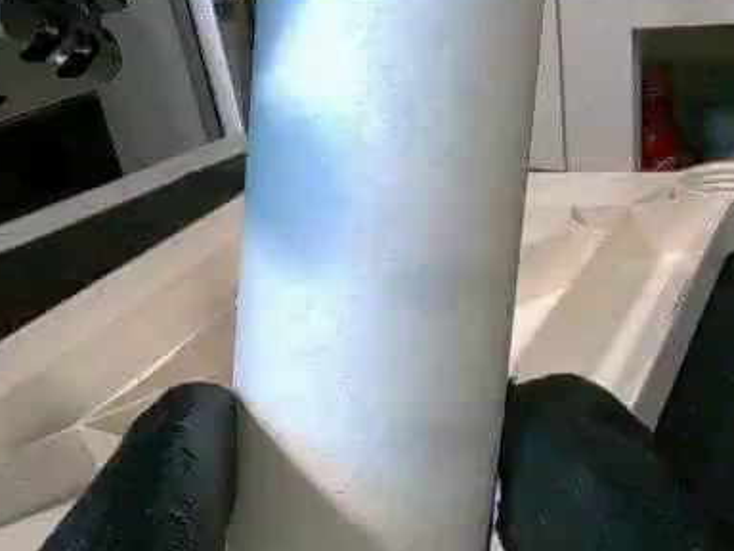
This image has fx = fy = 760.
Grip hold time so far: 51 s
how far away is the leg at 373,263 from the camera in this shot
A rough figure will do. Don't use digits.

Four inches.

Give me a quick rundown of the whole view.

A tall whitish cylindrical or column-like object fills the middle of the frame, between two dark gripper fingers. Behind it is a pale surface with angled ridges and recesses, with a dark strip on the left. There's something red in a recess at the upper right.

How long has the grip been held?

The grip has been held for 51 s.

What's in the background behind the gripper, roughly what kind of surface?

A pale, moulded or folded surface

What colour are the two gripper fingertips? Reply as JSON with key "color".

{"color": "black"}

What distance separates the spot at pixel 322,484 from the spot at pixel 390,62? A rough figure will do. Don't use digits.

Two inches.

